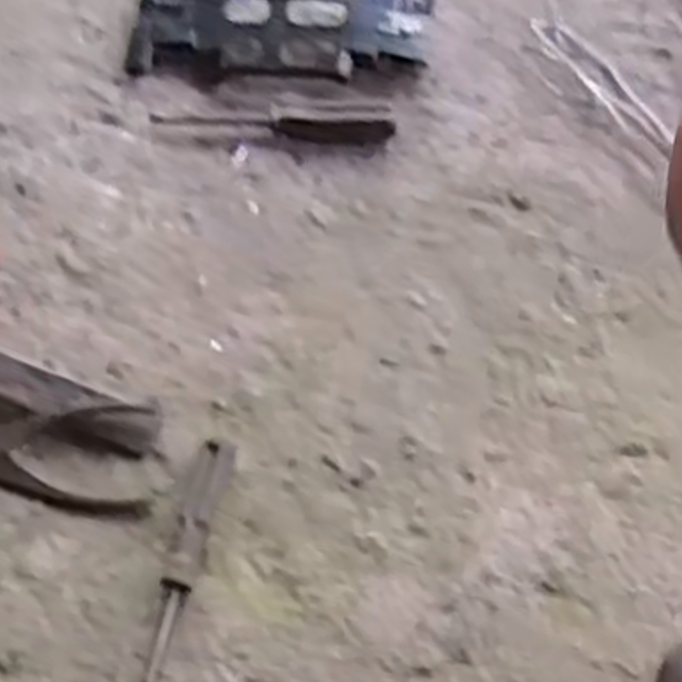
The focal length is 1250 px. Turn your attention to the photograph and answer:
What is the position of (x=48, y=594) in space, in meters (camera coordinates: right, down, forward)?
(-0.164, 0.143, 0.694)

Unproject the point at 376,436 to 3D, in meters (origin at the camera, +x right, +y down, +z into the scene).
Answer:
(0.021, 0.057, 0.738)

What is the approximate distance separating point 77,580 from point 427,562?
0.198m

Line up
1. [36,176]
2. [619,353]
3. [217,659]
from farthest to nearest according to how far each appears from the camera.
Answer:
[36,176] > [619,353] > [217,659]

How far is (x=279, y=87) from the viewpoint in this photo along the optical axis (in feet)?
2.853

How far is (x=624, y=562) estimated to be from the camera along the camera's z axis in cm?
68.7

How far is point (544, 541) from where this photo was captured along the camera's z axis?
27.41 inches

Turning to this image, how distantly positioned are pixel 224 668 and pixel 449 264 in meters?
0.296

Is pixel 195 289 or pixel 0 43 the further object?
pixel 0 43

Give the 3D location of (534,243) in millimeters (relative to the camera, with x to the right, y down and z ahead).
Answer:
(123, -61, 800)

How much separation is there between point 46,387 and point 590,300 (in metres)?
0.338

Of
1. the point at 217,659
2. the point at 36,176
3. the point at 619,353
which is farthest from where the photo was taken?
the point at 36,176

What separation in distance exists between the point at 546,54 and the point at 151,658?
49.6 centimetres

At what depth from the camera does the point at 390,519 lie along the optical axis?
2.326 ft

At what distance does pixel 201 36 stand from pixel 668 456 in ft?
1.409

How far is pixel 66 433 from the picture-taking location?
0.742 metres

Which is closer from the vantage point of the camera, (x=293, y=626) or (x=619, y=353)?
(x=293, y=626)

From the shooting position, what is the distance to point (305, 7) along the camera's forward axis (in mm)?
889

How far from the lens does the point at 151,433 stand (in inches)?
29.23

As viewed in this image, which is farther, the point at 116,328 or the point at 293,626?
the point at 116,328

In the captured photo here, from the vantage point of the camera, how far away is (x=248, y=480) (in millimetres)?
723

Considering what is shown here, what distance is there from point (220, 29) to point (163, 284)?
0.645ft

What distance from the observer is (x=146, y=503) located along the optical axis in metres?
0.718
